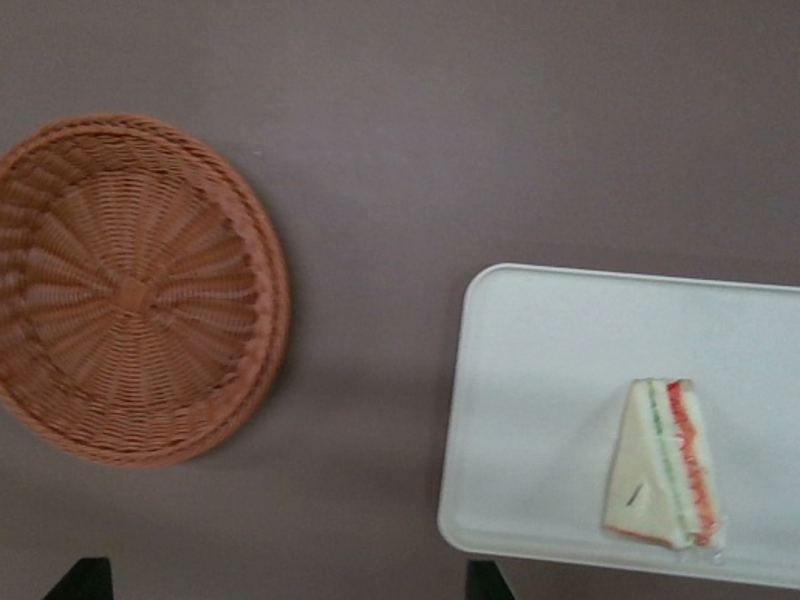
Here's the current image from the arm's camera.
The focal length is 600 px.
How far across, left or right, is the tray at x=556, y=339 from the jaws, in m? My estimate is 0.203 metres to the right.
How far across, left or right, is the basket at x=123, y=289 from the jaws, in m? My estimate is 0.178 metres to the left.
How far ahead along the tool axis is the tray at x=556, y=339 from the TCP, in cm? That'd be 36.5 centimetres.
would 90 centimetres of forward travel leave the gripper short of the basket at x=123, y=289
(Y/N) N.
